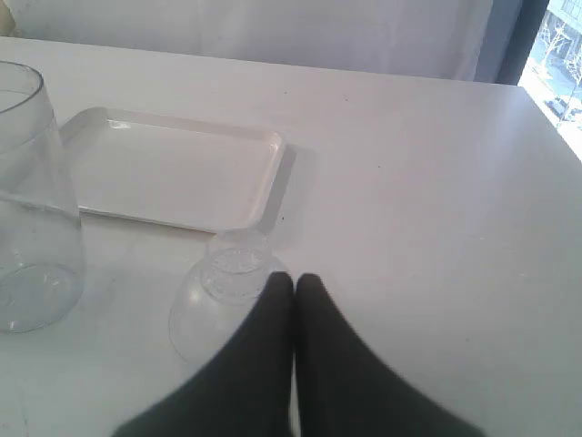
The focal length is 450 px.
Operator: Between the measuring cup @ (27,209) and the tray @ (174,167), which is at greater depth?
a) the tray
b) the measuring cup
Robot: a)
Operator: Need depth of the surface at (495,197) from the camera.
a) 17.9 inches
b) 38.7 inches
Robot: a)
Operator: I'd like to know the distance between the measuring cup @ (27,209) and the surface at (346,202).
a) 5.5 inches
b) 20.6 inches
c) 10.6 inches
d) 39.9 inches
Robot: c)
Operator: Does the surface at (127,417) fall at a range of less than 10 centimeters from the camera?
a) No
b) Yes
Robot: a)
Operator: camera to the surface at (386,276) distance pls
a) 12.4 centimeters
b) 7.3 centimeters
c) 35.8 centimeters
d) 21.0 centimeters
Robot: c)
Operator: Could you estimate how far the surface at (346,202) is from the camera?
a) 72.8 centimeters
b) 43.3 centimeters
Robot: b)
